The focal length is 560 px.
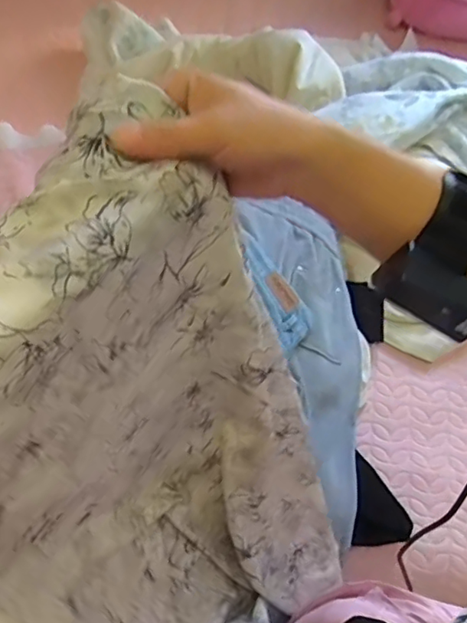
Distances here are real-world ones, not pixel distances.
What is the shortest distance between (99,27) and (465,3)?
2.460 ft

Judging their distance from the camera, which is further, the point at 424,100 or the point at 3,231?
the point at 424,100

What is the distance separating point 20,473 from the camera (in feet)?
1.05

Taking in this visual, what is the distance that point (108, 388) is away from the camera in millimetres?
371

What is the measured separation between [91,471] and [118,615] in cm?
17.3

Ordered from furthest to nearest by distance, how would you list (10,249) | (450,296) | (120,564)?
(120,564) > (450,296) > (10,249)

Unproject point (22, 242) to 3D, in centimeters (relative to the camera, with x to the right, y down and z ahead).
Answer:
(-10.4, -3.3, 27.2)

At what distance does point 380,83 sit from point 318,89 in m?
0.15

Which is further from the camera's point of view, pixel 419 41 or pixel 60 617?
pixel 419 41

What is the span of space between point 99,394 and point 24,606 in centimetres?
16.7

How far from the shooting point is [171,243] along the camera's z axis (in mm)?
324

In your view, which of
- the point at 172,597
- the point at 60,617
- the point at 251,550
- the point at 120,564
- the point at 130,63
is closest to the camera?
the point at 60,617

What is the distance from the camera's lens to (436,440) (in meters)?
0.95

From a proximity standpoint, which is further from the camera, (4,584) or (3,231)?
(4,584)

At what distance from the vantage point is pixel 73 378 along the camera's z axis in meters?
0.33

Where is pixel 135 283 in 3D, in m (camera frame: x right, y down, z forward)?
(-0.058, -0.015, 0.326)

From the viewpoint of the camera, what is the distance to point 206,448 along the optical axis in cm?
59.8

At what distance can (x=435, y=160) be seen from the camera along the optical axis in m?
1.07

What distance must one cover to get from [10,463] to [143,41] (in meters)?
1.08

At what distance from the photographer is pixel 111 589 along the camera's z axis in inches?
19.63

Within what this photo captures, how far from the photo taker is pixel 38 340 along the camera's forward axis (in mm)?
260

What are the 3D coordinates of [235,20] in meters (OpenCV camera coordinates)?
(-0.001, -0.735, 1.514)

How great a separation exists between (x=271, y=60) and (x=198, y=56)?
15.9 centimetres
